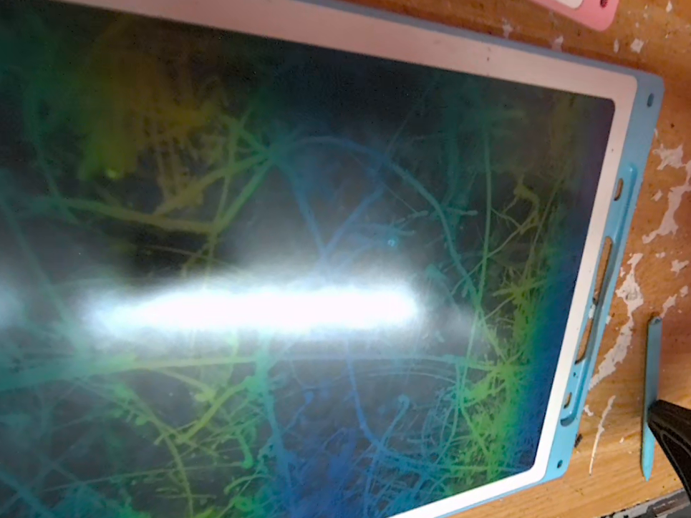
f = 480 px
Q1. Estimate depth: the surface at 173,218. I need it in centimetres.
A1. About 14.3 centimetres

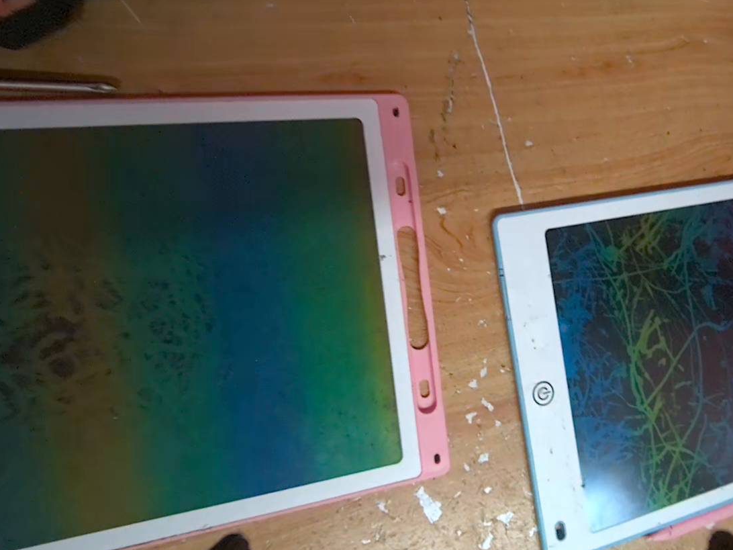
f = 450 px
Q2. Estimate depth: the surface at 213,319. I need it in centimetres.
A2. About 23.3 centimetres

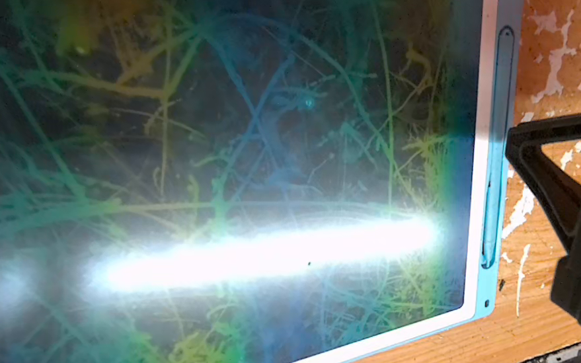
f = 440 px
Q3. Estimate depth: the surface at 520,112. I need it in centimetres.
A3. About 22.6 centimetres

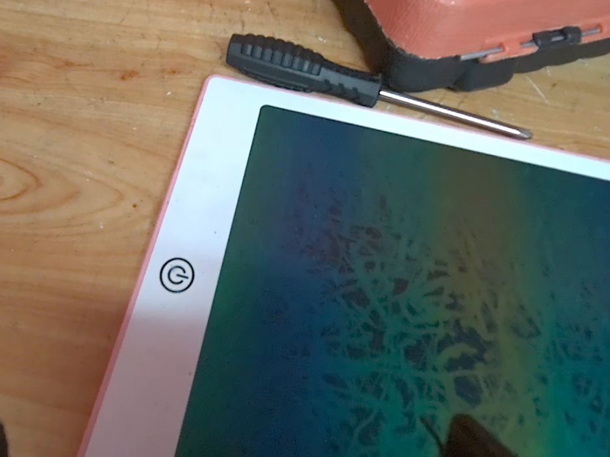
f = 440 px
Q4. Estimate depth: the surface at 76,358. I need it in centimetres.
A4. About 14.2 centimetres

